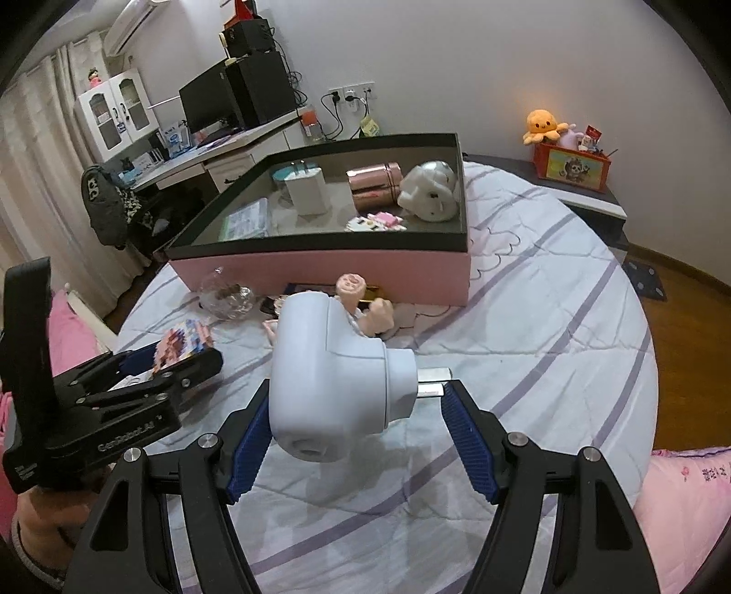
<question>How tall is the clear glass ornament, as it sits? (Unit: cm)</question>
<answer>2.9 cm</answer>
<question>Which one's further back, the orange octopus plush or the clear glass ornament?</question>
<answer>the orange octopus plush</answer>
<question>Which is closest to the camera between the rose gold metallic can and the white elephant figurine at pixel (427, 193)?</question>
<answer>the white elephant figurine</answer>
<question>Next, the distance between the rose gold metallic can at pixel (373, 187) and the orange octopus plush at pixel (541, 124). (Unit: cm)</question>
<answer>103.0 cm</answer>
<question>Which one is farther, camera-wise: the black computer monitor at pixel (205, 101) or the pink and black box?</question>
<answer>the black computer monitor</answer>
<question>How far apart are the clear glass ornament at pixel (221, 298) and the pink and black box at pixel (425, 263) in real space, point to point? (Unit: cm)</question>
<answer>17.0 cm</answer>
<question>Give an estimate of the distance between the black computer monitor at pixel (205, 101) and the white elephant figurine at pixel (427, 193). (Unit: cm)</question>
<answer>172.6 cm</answer>
